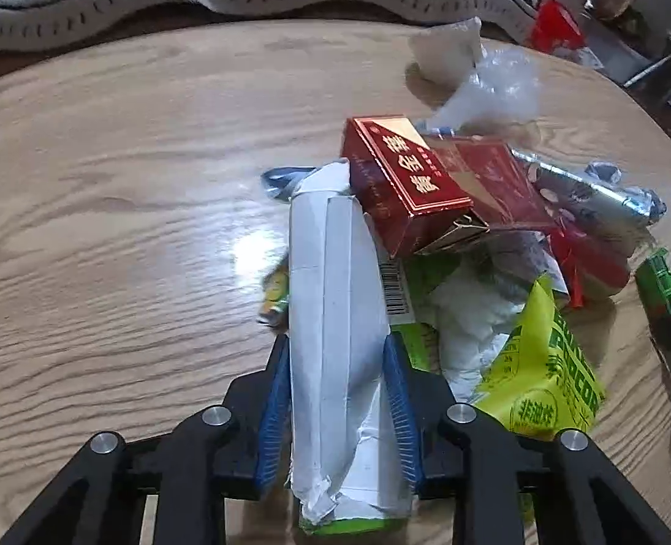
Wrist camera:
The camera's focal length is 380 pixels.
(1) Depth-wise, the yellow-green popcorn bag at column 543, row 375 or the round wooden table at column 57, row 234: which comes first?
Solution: Pretty sure it's the yellow-green popcorn bag.
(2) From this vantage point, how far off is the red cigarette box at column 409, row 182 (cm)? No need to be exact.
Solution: It's 12 centimetres away.
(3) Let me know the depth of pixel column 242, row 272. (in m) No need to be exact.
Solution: It's roughly 0.17 metres from the lens.
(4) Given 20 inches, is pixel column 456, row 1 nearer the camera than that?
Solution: No.
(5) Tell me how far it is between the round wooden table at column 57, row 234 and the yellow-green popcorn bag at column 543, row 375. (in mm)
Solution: That's roughly 229 millimetres.
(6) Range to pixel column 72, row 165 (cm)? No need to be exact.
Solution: Pixel column 72, row 165 sits about 18 centimetres away.
